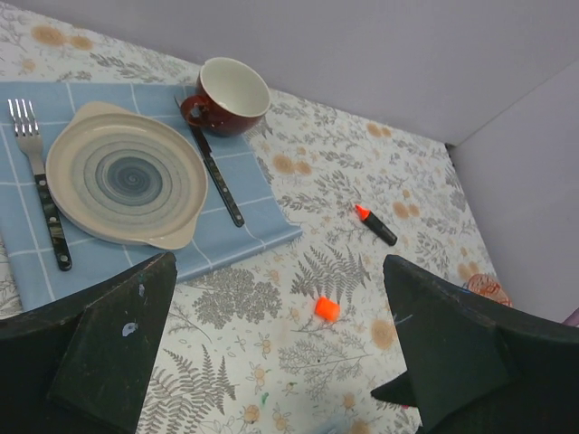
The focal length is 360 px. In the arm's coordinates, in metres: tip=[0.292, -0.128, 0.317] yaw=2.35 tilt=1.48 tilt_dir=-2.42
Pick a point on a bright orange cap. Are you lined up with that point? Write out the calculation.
Bright orange cap: at (328, 309)
Going straight down, the gripper lands at: (140, 374)
Error right in the image: about 0.229 m
Error up in the image: about 0.103 m
Image right, in the arm's axes = (cos(yaw), sin(yaw)) = (cos(2.35), sin(2.35)) = (-0.703, 0.711)
Image up, in the arm's axes = (-sin(yaw), cos(yaw)) = (-0.711, -0.703)
Move = error right * image right + error up * image up = 0.229 * (-0.703, 0.711) + 0.103 * (-0.711, -0.703) = (-0.234, 0.090) m
Goal = tip + move = (0.292, -0.128) + (-0.234, 0.090) = (0.058, -0.038) m
Distance to move = sqrt((-0.234)^2 + 0.090^2) = 0.251 m
Lined up (within 0.02 m)? 0.251 >= 0.02, so no
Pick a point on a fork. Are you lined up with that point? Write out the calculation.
Fork: at (29, 139)
Going straight down, the gripper lands at: (140, 374)
Error right in the image: about -0.180 m
Error up in the image: about 0.235 m
Image right, in the arm's axes = (cos(yaw), sin(yaw)) = (cos(2.35), sin(2.35)) = (-0.703, 0.711)
Image up, in the arm's axes = (-sin(yaw), cos(yaw)) = (-0.711, -0.703)
Move = error right * image right + error up * image up = -0.180 * (-0.703, 0.711) + 0.235 * (-0.711, -0.703) = (-0.041, -0.293) m
Goal = tip + move = (0.292, -0.128) + (-0.041, -0.293) = (0.251, -0.421) m
Distance to move = sqrt((-0.041)^2 + (-0.293)^2) = 0.296 m
Lined up (within 0.02 m)? 0.296 >= 0.02, so no
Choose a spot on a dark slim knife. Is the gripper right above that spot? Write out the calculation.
Dark slim knife: at (200, 137)
Going straight down, the gripper lands at: (140, 374)
Error right in the image: about 0.013 m
Error up in the image: about 0.330 m
Image right, in the arm's axes = (cos(yaw), sin(yaw)) = (cos(2.35), sin(2.35)) = (-0.703, 0.711)
Image up, in the arm's axes = (-sin(yaw), cos(yaw)) = (-0.711, -0.703)
Move = error right * image right + error up * image up = 0.013 * (-0.703, 0.711) + 0.330 * (-0.711, -0.703) = (-0.244, -0.223) m
Goal = tip + move = (0.292, -0.128) + (-0.244, -0.223) = (0.048, -0.351) m
Distance to move = sqrt((-0.244)^2 + (-0.223)^2) = 0.331 m
Lined up (within 0.02 m)? 0.331 >= 0.02, so no
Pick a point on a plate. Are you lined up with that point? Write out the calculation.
Plate: at (128, 178)
Going straight down, the gripper lands at: (140, 374)
Error right in the image: about -0.066 m
Error up in the image: about 0.220 m
Image right, in the arm's axes = (cos(yaw), sin(yaw)) = (cos(2.35), sin(2.35)) = (-0.703, 0.711)
Image up, in the arm's axes = (-sin(yaw), cos(yaw)) = (-0.711, -0.703)
Move = error right * image right + error up * image up = -0.066 * (-0.703, 0.711) + 0.220 * (-0.711, -0.703) = (-0.110, -0.202) m
Goal = tip + move = (0.292, -0.128) + (-0.110, -0.202) = (0.182, -0.330) m
Distance to move = sqrt((-0.110)^2 + (-0.202)^2) = 0.230 m
Lined up (within 0.02 m)? 0.230 >= 0.02, so no
